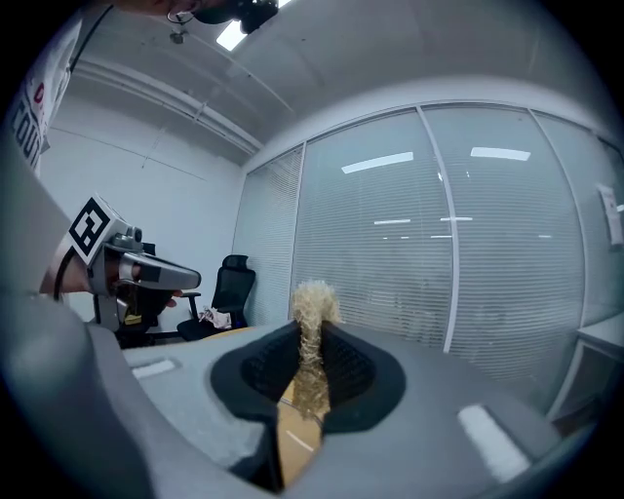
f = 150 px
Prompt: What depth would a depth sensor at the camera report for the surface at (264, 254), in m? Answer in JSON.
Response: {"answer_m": 1.44}

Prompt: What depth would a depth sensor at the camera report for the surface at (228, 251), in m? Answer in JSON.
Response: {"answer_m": 1.90}

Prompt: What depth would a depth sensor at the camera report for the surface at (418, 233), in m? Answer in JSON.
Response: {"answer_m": 0.73}

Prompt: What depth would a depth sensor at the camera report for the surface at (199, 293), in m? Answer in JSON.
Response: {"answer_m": 1.25}

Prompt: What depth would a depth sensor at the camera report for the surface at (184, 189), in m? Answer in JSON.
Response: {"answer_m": 1.45}

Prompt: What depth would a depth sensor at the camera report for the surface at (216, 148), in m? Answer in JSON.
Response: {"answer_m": 1.75}

